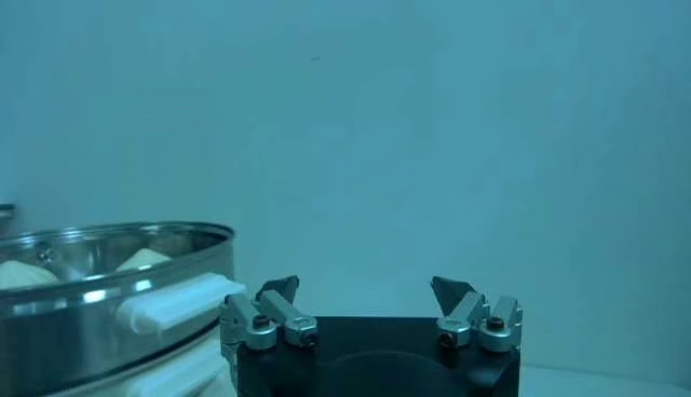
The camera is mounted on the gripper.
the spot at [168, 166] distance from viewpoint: 0.490 metres
